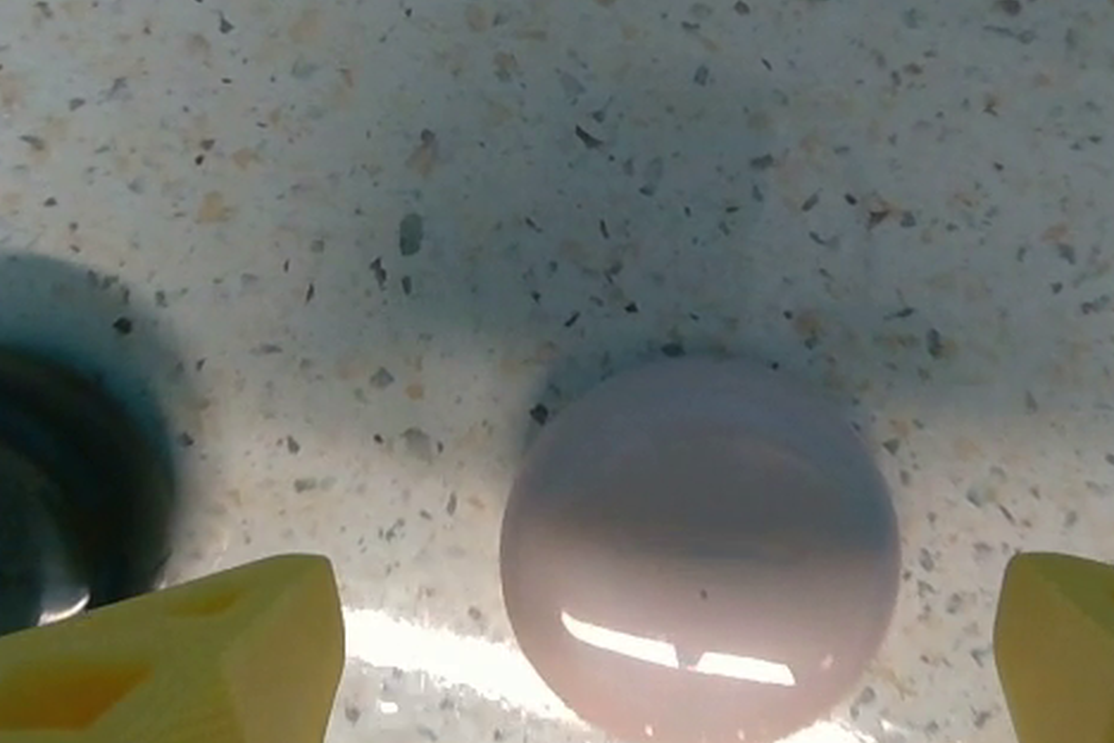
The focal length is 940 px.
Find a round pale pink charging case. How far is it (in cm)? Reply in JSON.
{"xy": [701, 529], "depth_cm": 10.7}
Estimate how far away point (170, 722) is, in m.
0.064
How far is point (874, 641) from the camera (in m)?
0.112
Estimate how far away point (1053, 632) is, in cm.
8.1
